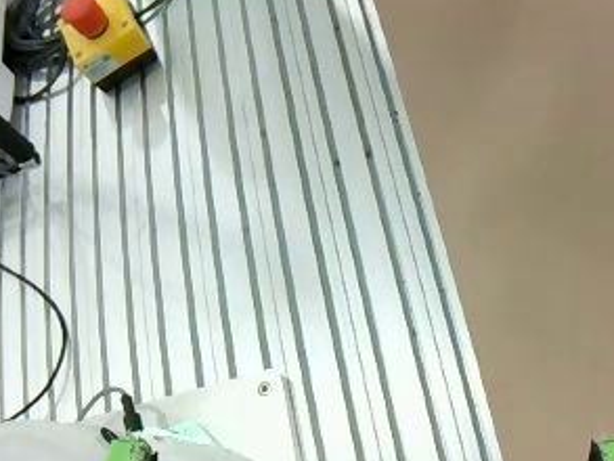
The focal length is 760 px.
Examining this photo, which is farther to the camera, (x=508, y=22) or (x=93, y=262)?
(x=93, y=262)

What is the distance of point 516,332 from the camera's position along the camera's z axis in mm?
397

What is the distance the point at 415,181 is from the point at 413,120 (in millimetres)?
156

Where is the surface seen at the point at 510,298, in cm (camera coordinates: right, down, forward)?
(11.2, 3.7, 40.6)

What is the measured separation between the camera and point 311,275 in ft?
2.024

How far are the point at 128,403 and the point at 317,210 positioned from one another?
0.224 meters

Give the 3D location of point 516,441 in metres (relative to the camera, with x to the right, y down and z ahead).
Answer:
(0.109, 0.110, 0.374)

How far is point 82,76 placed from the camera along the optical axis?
81.3 centimetres

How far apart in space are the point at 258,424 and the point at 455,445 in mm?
151

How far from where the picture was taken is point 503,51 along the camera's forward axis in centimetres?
47.1

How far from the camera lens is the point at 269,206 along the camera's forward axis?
2.159ft

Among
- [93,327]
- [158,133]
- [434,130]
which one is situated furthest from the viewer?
[158,133]

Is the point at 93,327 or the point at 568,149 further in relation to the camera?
the point at 93,327

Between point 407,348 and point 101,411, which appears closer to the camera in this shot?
point 407,348

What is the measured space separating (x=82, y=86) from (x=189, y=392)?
39.0 cm

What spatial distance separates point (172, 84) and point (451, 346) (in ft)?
1.300

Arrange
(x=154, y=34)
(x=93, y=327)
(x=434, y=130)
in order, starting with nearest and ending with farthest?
(x=434, y=130), (x=93, y=327), (x=154, y=34)

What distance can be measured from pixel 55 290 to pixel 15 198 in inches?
5.36

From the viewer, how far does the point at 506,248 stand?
41.8cm

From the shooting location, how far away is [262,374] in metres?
0.581

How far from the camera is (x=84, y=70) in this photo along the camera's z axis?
750 mm

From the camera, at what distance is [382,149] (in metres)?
0.646

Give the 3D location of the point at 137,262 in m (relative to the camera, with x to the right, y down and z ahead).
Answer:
(-0.155, 0.029, 0.680)
